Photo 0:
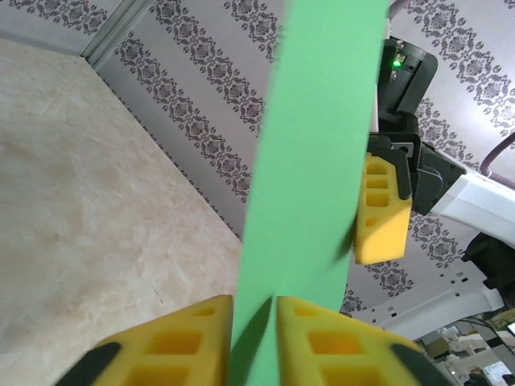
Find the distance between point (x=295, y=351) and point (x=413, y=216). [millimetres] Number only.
767
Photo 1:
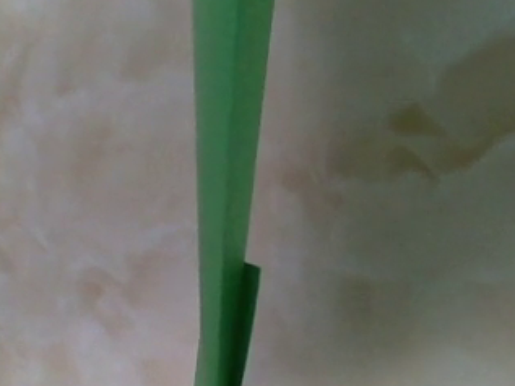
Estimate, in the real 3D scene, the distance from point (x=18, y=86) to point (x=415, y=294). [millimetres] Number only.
185
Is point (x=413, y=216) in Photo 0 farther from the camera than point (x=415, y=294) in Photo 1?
Yes
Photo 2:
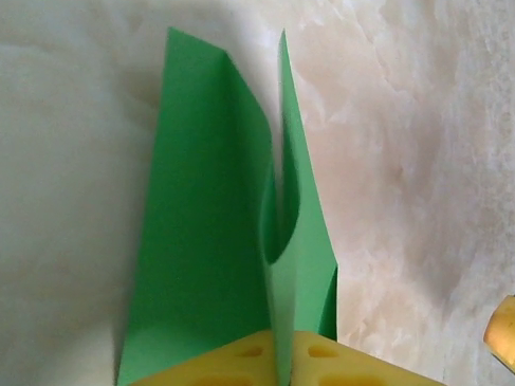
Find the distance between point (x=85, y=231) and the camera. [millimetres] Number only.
100
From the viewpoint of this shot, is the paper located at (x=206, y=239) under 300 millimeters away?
Yes
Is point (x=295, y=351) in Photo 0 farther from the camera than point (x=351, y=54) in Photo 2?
No
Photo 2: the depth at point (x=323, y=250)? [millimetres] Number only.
167
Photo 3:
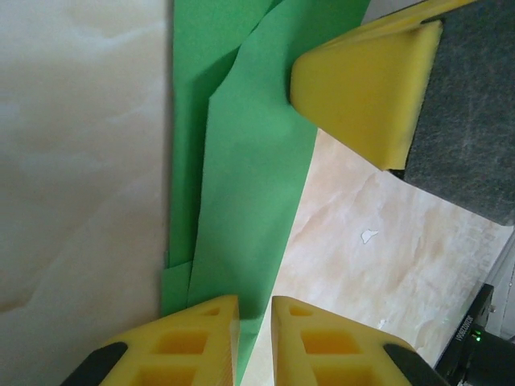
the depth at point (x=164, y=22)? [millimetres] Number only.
68
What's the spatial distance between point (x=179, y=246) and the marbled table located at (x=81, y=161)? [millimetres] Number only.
31
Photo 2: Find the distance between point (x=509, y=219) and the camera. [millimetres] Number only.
415
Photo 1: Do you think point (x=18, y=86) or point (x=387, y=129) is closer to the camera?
point (x=387, y=129)
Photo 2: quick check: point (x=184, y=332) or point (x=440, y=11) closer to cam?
point (x=184, y=332)
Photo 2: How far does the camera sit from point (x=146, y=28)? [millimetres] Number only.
114
